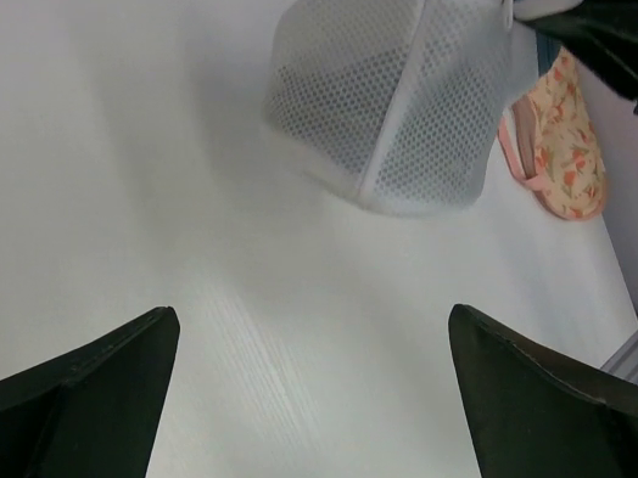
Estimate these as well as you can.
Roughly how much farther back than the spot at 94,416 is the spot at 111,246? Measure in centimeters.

approx. 27.0cm

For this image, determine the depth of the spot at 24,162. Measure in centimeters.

approx. 34.1cm

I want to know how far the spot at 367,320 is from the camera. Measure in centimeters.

approx. 47.8cm

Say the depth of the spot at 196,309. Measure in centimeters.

approx. 38.8cm

